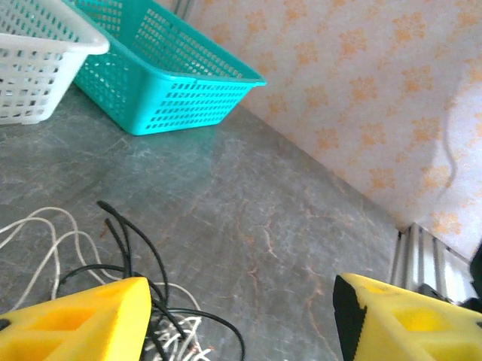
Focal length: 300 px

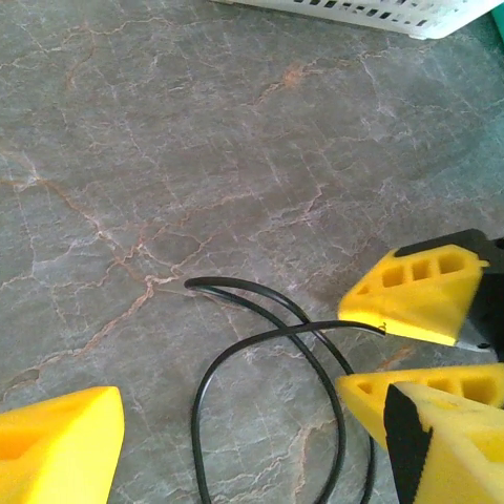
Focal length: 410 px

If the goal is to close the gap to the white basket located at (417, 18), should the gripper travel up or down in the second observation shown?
Up
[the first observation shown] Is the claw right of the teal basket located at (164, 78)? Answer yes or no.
Yes
